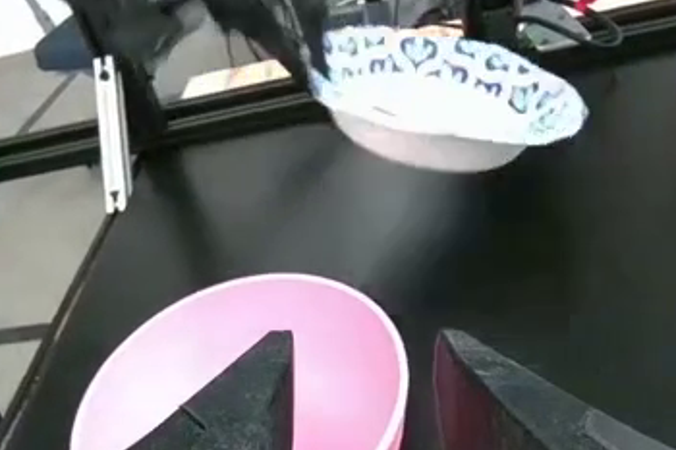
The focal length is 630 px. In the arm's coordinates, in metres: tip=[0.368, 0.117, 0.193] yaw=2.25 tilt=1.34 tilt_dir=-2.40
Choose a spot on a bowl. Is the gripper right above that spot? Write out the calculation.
Bowl: at (449, 97)
Where the gripper would land: below the image
Gap right in the image ≈ 0.059 m
Gap up in the image ≈ 0.348 m
Image right, in the arm's axes = (cos(yaw), sin(yaw)) = (cos(2.25), sin(2.25)) = (-0.628, 0.778)
Image up, in the arm's axes = (-sin(yaw), cos(yaw)) = (-0.778, -0.628)
Move = gap right × image right + gap up × image up = 0.059 × (-0.628, 0.778) + 0.348 × (-0.778, -0.628) = (-0.308, -0.173) m
Target = tip + move = (0.368, 0.117) + (-0.308, -0.173) = (0.060, -0.056) m
Length of the move = √((-0.308)² + (-0.173)²) = 0.353 m
Lined up (within 0.02 m)? 0.353 ≥ 0.02, so no
